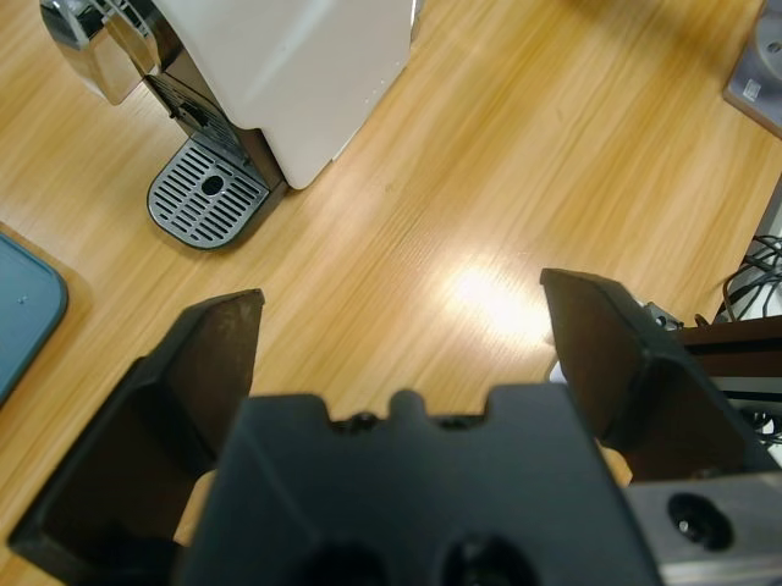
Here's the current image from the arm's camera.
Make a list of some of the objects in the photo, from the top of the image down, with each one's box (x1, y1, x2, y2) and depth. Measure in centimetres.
- white coffee machine: [40, 0, 423, 249], 21.5 cm
- gray metal device: [723, 0, 782, 138], 37.1 cm
- gray metal device: [39, 0, 288, 249], 30.5 cm
- blue tray: [0, 234, 67, 404], 30.3 cm

